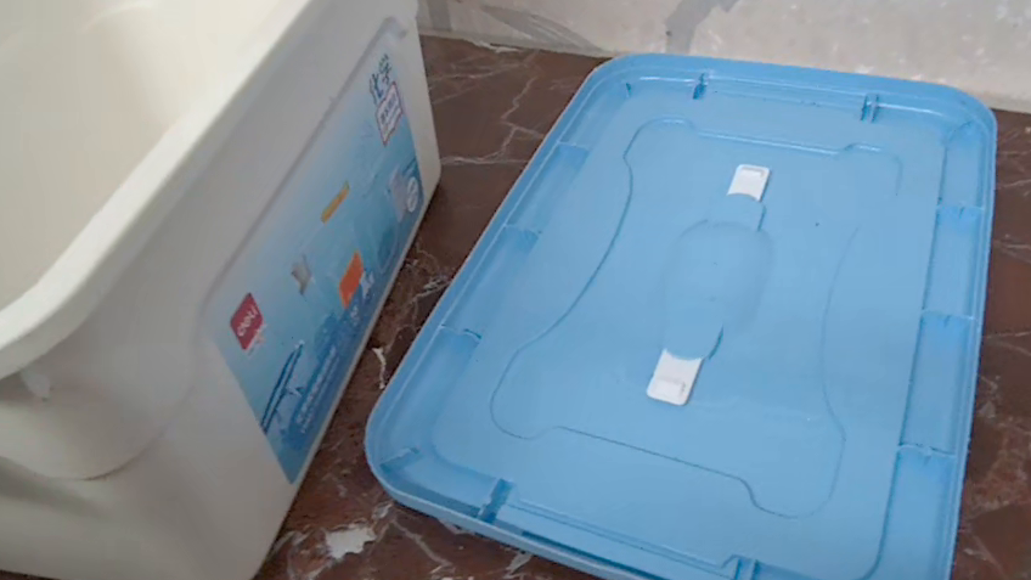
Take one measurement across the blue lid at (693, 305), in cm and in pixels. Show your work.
Real size ≈ 25.3 cm
Opposite edges: (484, 236), (973, 399)
Apparent size = √((973 - 484)² + (399 - 236)²) = 515 px
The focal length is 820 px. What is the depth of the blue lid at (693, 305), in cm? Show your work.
Depth = focal length × real size / apparent size = 820 × 25.3 / 515 = 40.3 cm
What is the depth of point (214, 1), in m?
0.476
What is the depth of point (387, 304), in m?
0.446
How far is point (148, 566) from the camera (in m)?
0.313
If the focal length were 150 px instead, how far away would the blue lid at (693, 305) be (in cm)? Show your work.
Depth = focal length × real size / apparent size = 150 × 25.3 / 515 = 7.4 cm
